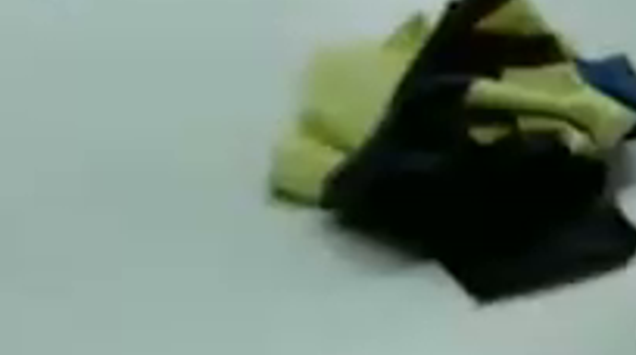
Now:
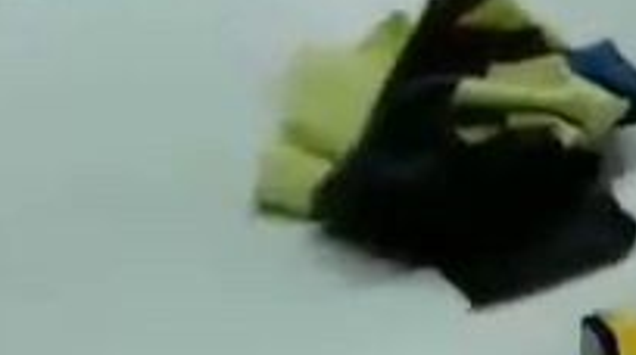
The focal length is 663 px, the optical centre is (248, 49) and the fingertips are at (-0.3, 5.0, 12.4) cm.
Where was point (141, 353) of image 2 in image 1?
[147, 329]
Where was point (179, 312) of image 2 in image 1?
[187, 292]
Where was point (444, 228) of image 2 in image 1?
[451, 225]
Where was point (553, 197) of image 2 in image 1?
[559, 203]
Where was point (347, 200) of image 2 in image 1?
[358, 191]
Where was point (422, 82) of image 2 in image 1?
[437, 80]
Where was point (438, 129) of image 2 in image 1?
[451, 127]
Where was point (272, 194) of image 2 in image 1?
[285, 182]
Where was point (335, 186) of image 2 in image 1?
[346, 177]
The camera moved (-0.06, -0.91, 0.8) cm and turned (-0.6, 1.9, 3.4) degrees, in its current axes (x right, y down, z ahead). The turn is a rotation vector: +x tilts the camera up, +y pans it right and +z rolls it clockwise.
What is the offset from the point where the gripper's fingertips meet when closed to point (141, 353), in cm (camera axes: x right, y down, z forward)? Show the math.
Match in image 1: (147, 329)
Lens distortion: too large to triangulate
Estimated depth ≈ 25.0 cm
Right of the camera ≈ -4.4 cm
Down from the camera ≈ 12.5 cm
Offset = (right, down, depth) - fingertips = (-4.4, 12.5, 25.0) - (-0.3, 5.0, 12.4) = (-4.1, 7.5, 12.6) cm
Between the fingers? no
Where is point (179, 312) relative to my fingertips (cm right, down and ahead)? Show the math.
Match in image 1: (187, 292)
Lens distortion: too large to triangulate
Estimated depth ≈ 26.8 cm
Right of the camera ≈ -3.0 cm
Down from the camera ≈ 11.3 cm
Offset = (right, down, depth) - fingertips = (-3.0, 11.3, 26.8) - (-0.3, 5.0, 12.4) = (-2.7, 6.3, 14.4) cm
Between the fingers? no
